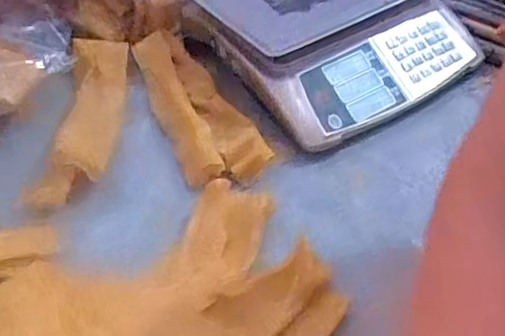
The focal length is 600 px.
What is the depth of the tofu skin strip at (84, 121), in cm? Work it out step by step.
Edge pixels: (106, 40), (49, 211)
True size ≈ 23.6 cm
Size in pixels = √((106 − 49)² + (211 − 40)²) = 180 px
Distance = focal length × true size / size in pixels = 600 × 23.6 / 180 = 78.7 cm
